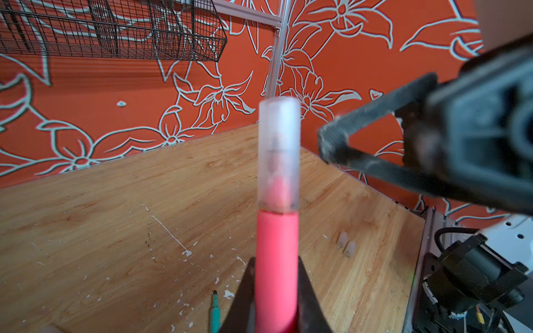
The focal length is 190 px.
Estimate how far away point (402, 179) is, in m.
0.10
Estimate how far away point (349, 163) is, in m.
0.10
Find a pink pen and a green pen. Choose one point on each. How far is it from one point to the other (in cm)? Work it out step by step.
Pink pen: at (280, 149), depth ≈ 6.1 cm
Green pen: at (215, 310), depth ≈ 28.4 cm
Offset across the image ≈ 23.4 cm
Depth offset = 28.4 - 6.1 = 22.3 cm
Distance = √(offset across the image² + depth offset²) = √(23.4² + 22.3²) = 32.3 cm
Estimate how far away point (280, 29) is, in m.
0.76
